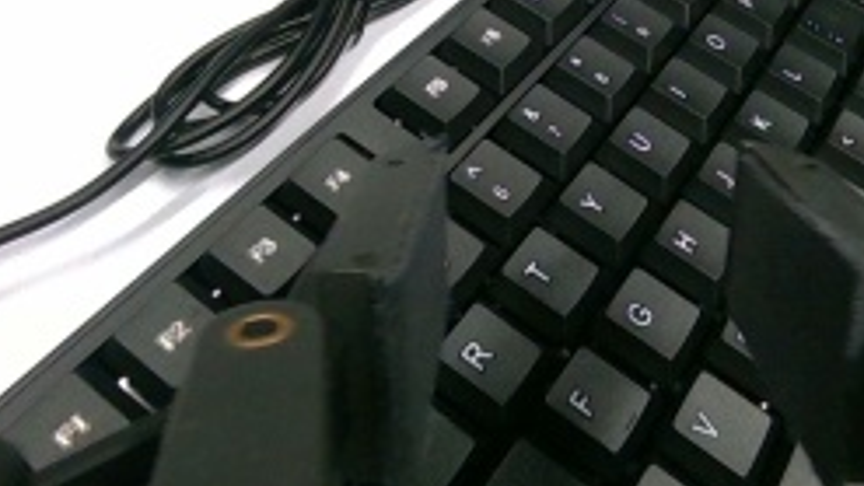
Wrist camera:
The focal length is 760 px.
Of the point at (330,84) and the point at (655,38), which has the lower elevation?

The point at (330,84)

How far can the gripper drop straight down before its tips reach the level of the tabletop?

~4.8 centimetres

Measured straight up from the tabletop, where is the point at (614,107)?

~1.9 centimetres

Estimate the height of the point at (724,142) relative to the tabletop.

~1.9 centimetres

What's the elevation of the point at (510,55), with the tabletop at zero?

~2.2 centimetres

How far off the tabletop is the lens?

~14.3 centimetres

